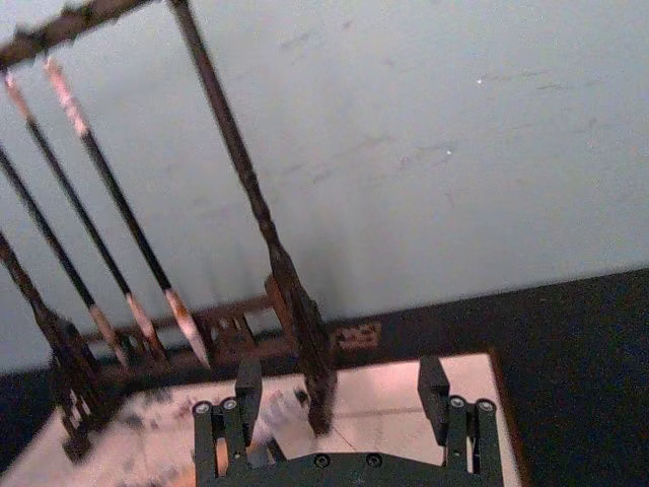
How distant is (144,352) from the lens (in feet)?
1.248

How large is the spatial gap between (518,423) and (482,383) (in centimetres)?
4.2

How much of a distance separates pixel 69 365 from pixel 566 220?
1.630ft

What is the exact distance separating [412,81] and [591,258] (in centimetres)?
23.9

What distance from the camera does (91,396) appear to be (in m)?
0.403

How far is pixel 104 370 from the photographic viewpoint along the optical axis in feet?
1.325

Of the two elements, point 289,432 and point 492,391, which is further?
point 289,432

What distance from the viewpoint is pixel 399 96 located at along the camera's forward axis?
1.150 ft

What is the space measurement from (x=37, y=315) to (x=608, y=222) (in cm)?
53.7

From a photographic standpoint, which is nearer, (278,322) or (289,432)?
(289,432)

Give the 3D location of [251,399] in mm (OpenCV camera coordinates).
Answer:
(-25, 56, 145)

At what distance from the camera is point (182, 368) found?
0.372 m

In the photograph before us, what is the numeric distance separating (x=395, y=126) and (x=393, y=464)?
1.021 ft

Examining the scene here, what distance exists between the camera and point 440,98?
345mm

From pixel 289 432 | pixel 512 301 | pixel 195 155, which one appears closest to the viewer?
pixel 289 432

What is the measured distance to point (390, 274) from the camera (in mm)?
428

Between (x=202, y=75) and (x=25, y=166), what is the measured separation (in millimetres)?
328

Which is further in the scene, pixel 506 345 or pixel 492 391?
pixel 506 345

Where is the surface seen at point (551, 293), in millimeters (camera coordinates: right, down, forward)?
(218, 47, 377)

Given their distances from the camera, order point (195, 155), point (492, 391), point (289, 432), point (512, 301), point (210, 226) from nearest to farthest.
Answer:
point (492, 391) < point (289, 432) < point (512, 301) < point (195, 155) < point (210, 226)

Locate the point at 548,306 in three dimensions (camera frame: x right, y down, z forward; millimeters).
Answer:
(206, 57, 361)

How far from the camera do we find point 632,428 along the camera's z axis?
0.798 feet

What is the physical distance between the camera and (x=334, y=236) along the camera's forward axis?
42.3 centimetres
